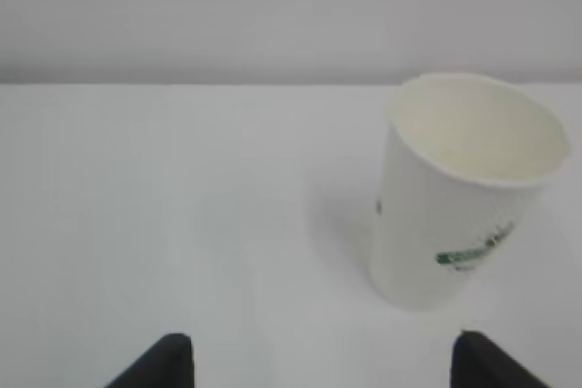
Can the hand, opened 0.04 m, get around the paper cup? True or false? false
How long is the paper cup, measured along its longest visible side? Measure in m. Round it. 0.13 m
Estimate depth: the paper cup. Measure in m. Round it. 0.23 m
